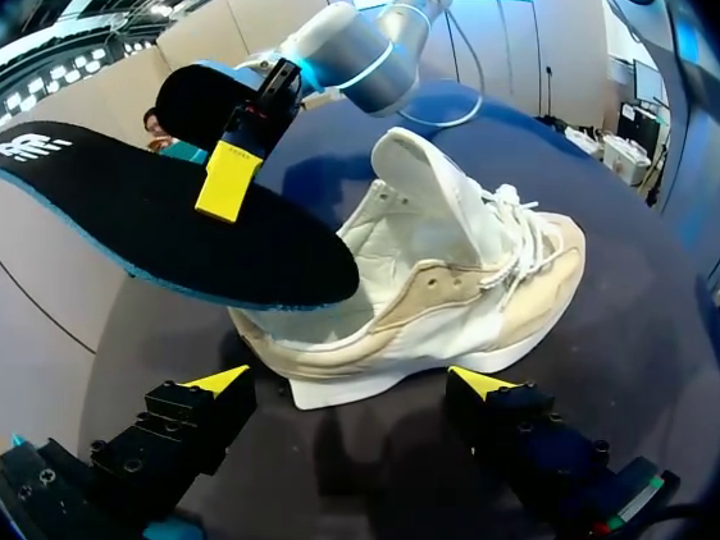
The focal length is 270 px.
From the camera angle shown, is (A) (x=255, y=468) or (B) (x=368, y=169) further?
(B) (x=368, y=169)

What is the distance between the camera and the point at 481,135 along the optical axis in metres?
0.428

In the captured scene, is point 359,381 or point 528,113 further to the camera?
point 528,113

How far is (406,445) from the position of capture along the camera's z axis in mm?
163

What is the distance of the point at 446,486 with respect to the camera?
135mm

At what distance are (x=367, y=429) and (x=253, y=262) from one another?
150mm

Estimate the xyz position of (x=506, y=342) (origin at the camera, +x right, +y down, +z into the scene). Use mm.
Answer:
(103, 50, 165)

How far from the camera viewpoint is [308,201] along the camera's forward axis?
0.399 m

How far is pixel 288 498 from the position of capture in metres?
0.148

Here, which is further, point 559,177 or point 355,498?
point 559,177

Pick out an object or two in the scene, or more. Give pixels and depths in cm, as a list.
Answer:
- insole (160, 218): 8.7 cm
- shoe (456, 288): 12.5 cm

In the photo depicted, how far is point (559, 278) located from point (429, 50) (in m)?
2.165

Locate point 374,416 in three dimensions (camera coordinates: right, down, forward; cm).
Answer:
(1.2, 11.1, 18.4)

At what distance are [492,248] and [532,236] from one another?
5.5cm

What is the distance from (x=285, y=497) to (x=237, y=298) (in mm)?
174

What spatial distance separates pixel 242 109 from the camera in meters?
0.147

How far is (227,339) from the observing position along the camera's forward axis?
26.4cm

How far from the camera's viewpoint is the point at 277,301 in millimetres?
109
